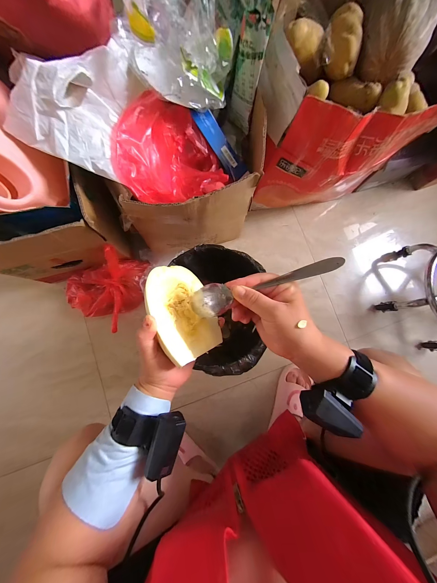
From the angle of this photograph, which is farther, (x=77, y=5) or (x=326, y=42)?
(x=326, y=42)

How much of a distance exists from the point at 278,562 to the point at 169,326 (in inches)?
9.61

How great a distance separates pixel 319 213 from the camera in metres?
0.79

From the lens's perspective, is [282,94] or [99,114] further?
[282,94]

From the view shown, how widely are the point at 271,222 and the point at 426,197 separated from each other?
0.82m

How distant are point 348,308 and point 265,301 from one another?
641 millimetres

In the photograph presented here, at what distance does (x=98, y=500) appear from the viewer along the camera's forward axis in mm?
232

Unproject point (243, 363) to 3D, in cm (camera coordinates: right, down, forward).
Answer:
(5.0, 14.4, 41.4)

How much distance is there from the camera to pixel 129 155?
0.40 meters

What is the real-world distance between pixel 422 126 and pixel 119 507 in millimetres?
902

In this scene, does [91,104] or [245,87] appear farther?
[245,87]

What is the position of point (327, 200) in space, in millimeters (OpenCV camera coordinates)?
(393, -330, 743)

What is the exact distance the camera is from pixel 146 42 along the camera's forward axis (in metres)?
0.31

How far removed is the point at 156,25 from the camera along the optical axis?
41.8 centimetres

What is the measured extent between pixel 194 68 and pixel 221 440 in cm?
87.6

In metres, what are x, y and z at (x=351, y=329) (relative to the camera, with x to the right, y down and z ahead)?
(0.468, 0.134, 0.725)

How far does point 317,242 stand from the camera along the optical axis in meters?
0.78

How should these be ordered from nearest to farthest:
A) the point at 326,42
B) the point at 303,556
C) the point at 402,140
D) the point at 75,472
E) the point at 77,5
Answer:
1. the point at 303,556
2. the point at 75,472
3. the point at 77,5
4. the point at 326,42
5. the point at 402,140

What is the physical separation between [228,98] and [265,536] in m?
0.81

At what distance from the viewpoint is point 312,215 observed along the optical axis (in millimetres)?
784

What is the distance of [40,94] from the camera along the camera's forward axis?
1.076 ft

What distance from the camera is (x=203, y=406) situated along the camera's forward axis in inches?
25.48

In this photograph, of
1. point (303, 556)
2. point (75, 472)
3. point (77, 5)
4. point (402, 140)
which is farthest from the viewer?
point (402, 140)
